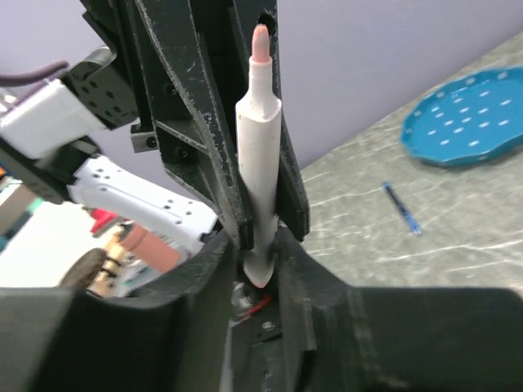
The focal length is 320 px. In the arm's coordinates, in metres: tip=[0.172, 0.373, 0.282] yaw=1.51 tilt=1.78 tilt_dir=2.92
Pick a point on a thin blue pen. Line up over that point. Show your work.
Thin blue pen: pixel (402, 208)
Where the gripper would land: (256, 234)
Error right in the image ~ 0.049 m
Error up in the image ~ 0.250 m
Image right, in the arm's axes = (cos(yaw), sin(yaw)) = (cos(1.51), sin(1.51)) = (0.061, 0.998)
Image up, in the arm's axes = (-sin(yaw), cos(yaw)) = (-0.998, 0.061)
Move = error right * image right + error up * image up = 0.049 * (0.061, 0.998) + 0.250 * (-0.998, 0.061) = (-0.247, 0.064) m
Goal = tip + move = (0.172, 0.373) + (-0.247, 0.064) = (-0.075, 0.437) m
Length of the move = sqrt((-0.247)**2 + 0.064**2) = 0.255 m
Lined up before moving (within 0.02 m)? 0.255 >= 0.02, so no
